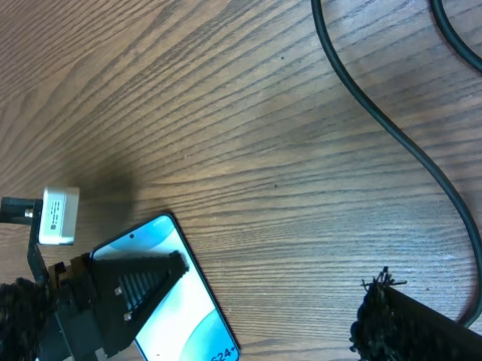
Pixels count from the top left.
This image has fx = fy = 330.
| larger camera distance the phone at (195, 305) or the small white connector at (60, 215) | phone |
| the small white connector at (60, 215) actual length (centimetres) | 3.8 |
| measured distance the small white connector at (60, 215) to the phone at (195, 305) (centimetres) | 14.5 |
